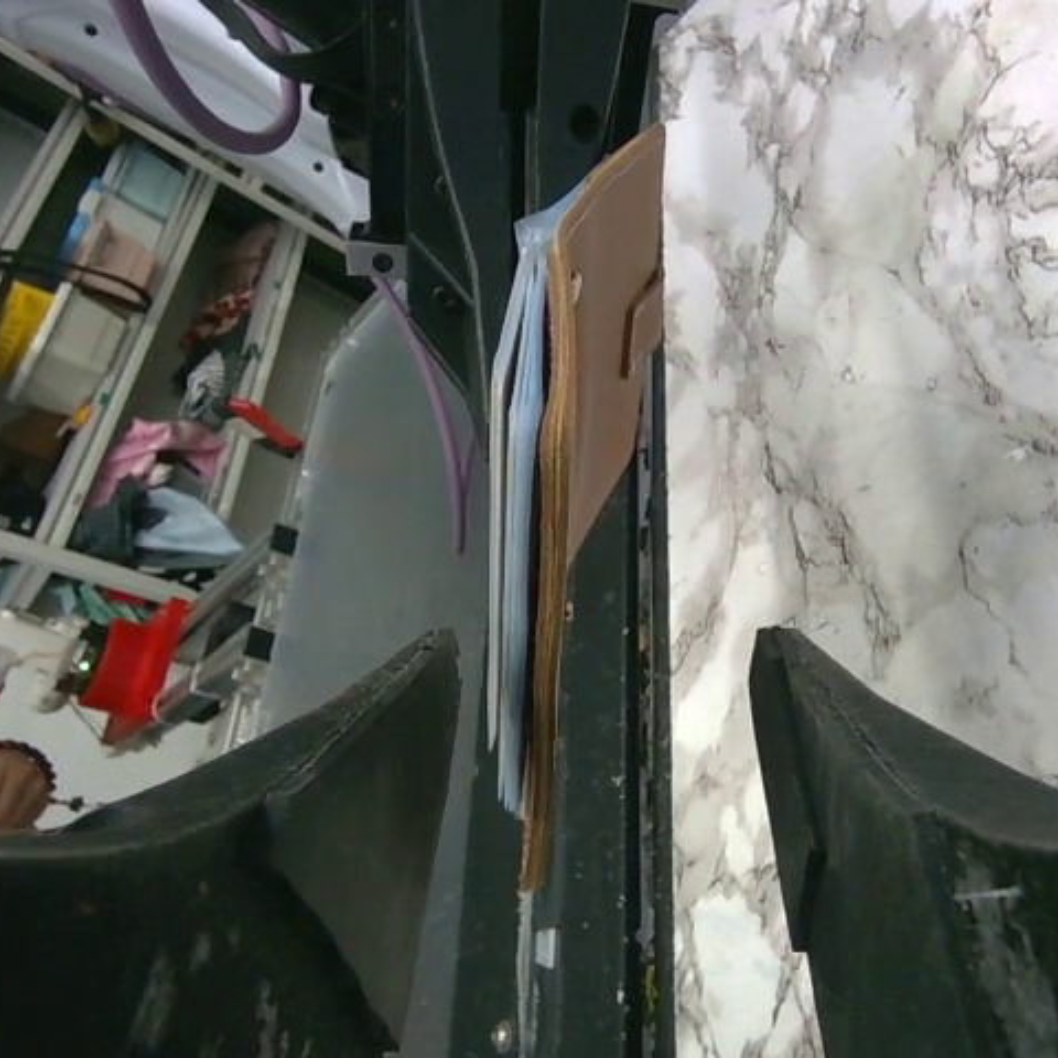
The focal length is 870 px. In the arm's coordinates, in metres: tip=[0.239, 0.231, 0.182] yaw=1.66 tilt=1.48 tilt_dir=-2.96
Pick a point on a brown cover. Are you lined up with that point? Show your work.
Brown cover: at (605, 258)
Spot straight below the gripper: (1046, 821)
Gap right in the image ~ 0.011 m (as if seen from straight overhead; perspective puts the point's pixel left of the landing spot)
Gap up in the image ~ 0.080 m
Image right, in the arm's axes = (cos(yaw), sin(yaw)) = (cos(1.66), sin(1.66)) = (-0.089, 0.996)
Image up, in the arm's axes = (-sin(yaw), cos(yaw)) = (-0.996, -0.089)
Move = gap right * image right + gap up * image up = 0.011 * (-0.089, 0.996) + 0.080 * (-0.996, -0.089) = (-0.081, 0.004) m
New position = tip + move = (0.239, 0.231) + (-0.081, 0.004) = (0.158, 0.235) m
Distance to move = sqrt((-0.081)**2 + 0.004**2) = 0.081 m
Lined up (within 0.02 m)? 0.081 >= 0.02, so no
